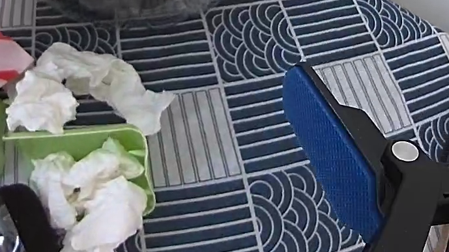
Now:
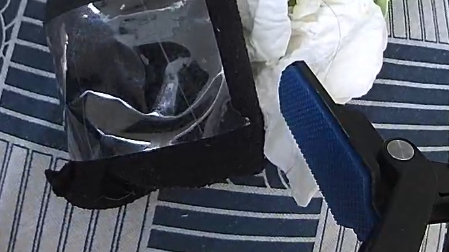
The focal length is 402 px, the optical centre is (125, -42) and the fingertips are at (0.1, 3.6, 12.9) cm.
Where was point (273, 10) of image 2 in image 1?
[57, 201]
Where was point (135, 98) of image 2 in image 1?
out of view
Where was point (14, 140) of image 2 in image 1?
out of view
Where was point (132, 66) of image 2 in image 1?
out of view
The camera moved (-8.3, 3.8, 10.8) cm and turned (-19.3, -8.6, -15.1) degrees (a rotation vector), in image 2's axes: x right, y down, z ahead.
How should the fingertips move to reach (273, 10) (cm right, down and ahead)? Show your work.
Match in image 1: (57, 201)
Lens distortion: too large to triangulate
Depth ≈ 13.1 cm
Right of the camera ≈ 5.1 cm
Down from the camera ≈ 1.8 cm
Offset = (right, down, depth) - fingertips = (5.1, 1.8, 13.1) - (0.1, 3.6, 12.9) = (5.0, -1.8, 0.2) cm
Is that point where the fingertips would close? maybe
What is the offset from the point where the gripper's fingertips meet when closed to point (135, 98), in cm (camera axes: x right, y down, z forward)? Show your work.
Match in image 1: out of view, so can't triangulate
Depth ≈ 10.9 cm
Right of the camera ≈ 0.3 cm
Down from the camera ≈ 4.0 cm
Offset = (right, down, depth) - fingertips = (0.3, 4.0, 10.9) - (0.1, 3.6, 12.9) = (0.2, 0.4, -2.0) cm
Is that point where the fingertips would close? yes
